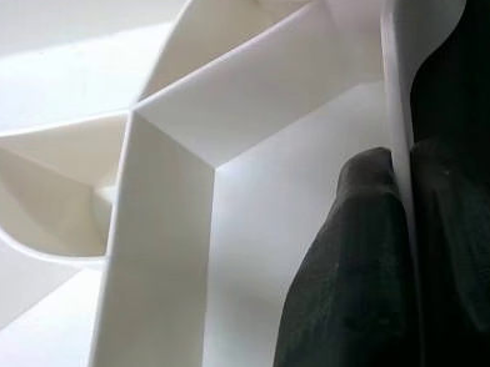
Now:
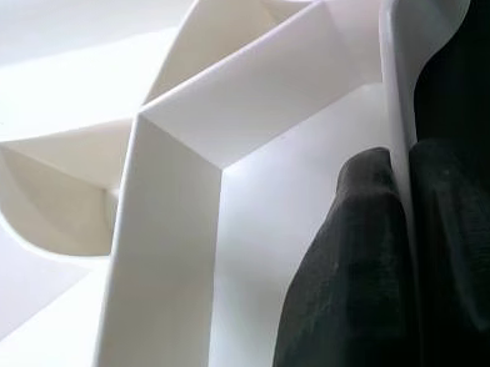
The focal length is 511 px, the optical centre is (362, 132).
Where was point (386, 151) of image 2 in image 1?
[387, 151]
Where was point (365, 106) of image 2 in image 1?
[362, 105]
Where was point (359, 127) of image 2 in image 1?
[356, 127]
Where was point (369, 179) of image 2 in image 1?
[370, 179]
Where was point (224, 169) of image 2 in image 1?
[217, 167]
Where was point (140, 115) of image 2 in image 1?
[134, 112]
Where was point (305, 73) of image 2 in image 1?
[302, 71]
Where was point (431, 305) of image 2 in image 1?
on the gripper
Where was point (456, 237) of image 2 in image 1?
on the gripper
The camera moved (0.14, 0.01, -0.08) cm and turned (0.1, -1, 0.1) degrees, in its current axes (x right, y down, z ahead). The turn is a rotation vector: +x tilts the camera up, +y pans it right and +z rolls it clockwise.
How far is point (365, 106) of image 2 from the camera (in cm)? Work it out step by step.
Match in image 1: (362, 105)
Lens distortion: small
Corrected for the turn = (362, 105) rotated by (-0.1, 1, -0.1) degrees = (371, 106)
Shift in x = 371 - 365 = 6 px, too small to triangulate
Depth ~ 14.0 cm
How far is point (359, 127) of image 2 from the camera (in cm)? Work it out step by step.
Match in image 1: (356, 127)
Lens distortion: small
Corrected for the turn = (356, 127) rotated by (-0.1, 1, -0.1) degrees = (365, 128)
Shift in x = 365 - 359 = 6 px, too small to triangulate
Depth ~ 13.7 cm
